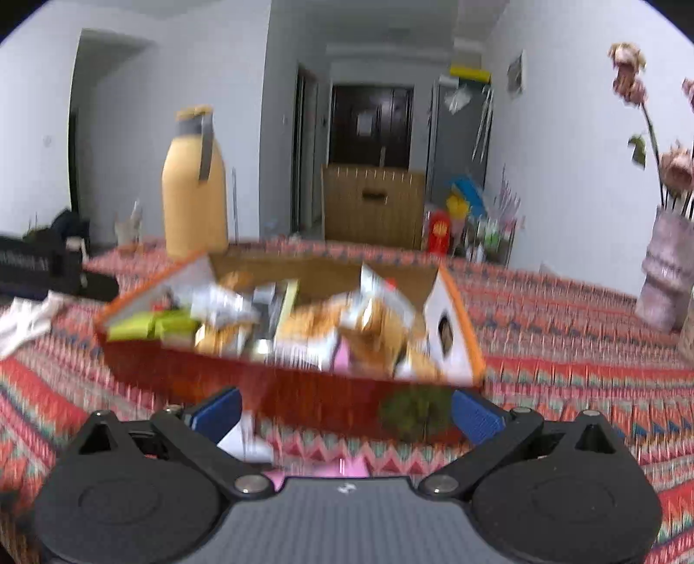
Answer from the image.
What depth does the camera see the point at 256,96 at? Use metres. 2.24 m.
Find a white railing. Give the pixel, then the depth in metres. Not in frame.
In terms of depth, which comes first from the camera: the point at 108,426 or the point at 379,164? The point at 108,426.
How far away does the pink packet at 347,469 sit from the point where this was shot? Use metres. 0.20 m.
